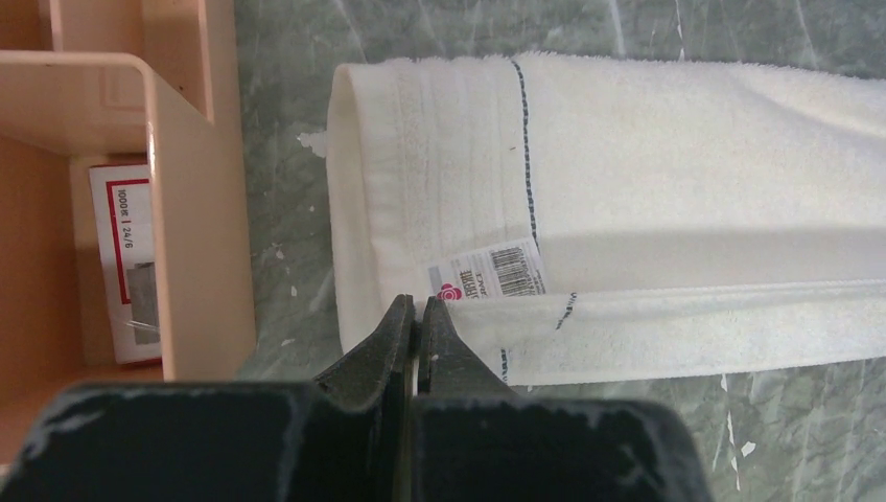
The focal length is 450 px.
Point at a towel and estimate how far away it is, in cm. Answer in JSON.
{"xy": [684, 177], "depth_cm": 20.8}
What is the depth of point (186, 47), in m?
0.16
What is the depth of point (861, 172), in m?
0.22
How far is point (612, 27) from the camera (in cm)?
21.3
